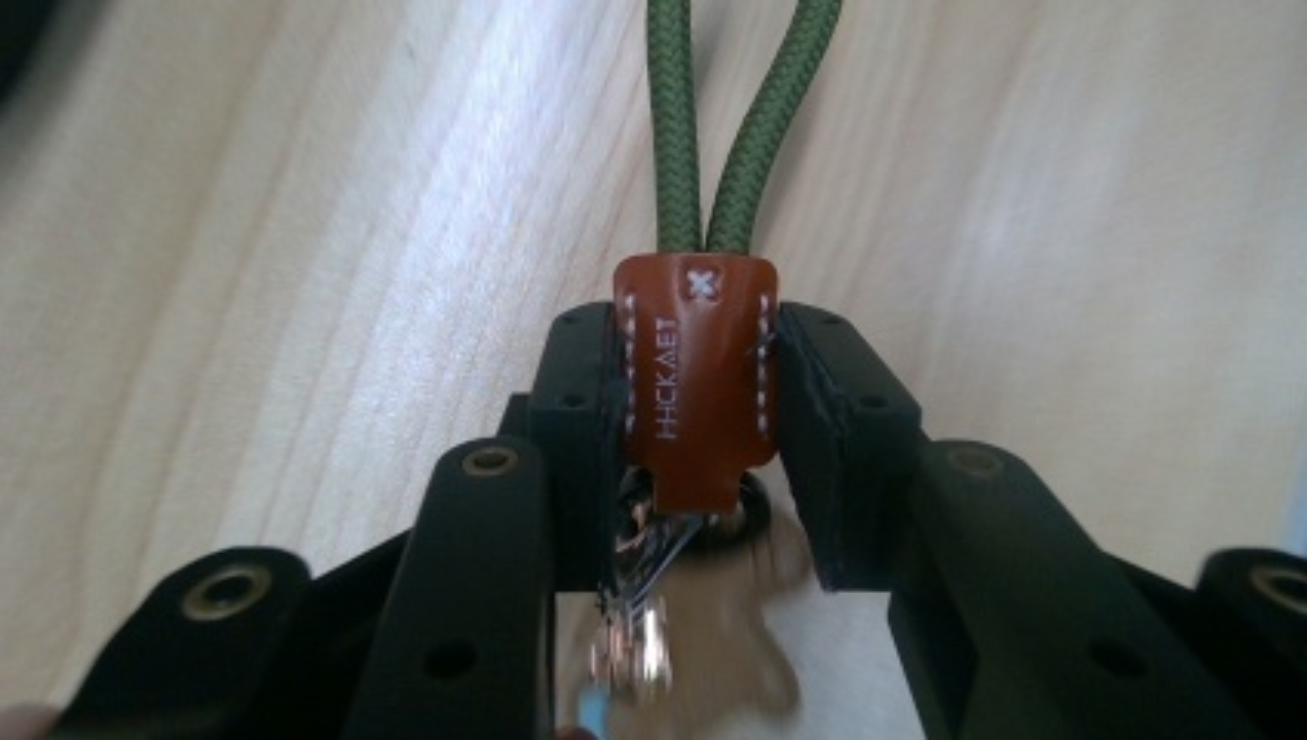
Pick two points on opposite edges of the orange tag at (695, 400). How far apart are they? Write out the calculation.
True size ≈ 3.9 cm
Edge pixels: (695, 254), (695, 510)
Size in pixels = 510 − 254 = 256 px
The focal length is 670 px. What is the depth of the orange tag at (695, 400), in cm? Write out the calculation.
Depth = focal length × true size / size in pixels = 670 × 3.9 / 256 = 10.2 cm
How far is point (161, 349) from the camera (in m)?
0.122
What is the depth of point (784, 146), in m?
0.134
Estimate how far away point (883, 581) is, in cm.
8.4
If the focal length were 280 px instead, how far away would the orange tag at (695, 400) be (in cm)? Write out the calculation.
Depth = focal length × true size / size in pixels = 280 × 3.9 / 256 = 4.3 cm
